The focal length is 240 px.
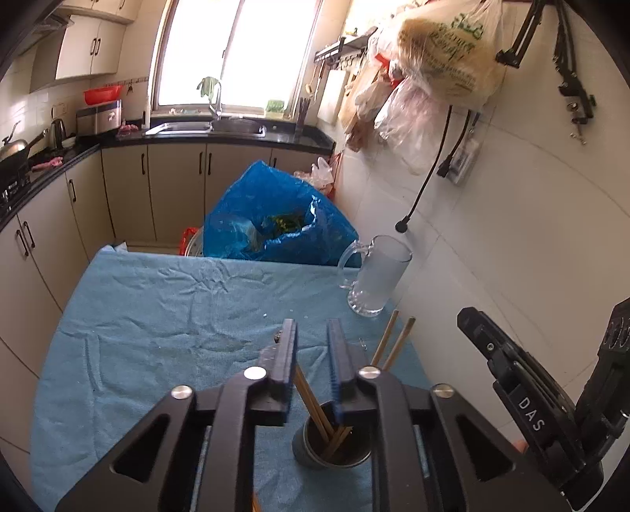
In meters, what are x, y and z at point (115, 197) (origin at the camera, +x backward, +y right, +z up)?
(-1.130, -1.273, 0.425)

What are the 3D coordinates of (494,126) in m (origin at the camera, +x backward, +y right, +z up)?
(-0.335, 0.380, 0.286)

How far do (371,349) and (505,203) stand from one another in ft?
1.27

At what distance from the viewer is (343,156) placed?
1136 mm

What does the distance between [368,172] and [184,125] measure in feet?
4.08

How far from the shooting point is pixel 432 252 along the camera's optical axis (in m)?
0.56

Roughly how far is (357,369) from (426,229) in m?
0.59

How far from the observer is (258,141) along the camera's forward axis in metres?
1.17

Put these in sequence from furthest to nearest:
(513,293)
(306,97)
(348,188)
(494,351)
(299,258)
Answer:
(306,97), (348,188), (299,258), (513,293), (494,351)

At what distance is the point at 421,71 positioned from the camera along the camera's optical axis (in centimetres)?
32.8

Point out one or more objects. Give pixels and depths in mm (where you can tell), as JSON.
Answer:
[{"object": "clear glass mug", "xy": [376, 276]}, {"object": "dark metal utensil holder", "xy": [333, 447], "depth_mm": 228}, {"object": "blue plastic bag", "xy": [276, 221], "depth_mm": 789}, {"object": "blue tablecloth", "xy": [165, 315], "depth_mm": 361}]

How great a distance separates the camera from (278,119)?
1562 mm

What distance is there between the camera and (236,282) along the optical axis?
46.6cm

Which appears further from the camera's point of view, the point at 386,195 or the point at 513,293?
the point at 386,195

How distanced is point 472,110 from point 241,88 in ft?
5.50

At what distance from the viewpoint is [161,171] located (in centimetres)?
112.9

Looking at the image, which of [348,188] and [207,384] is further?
[348,188]

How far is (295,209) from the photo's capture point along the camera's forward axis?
2.523 ft
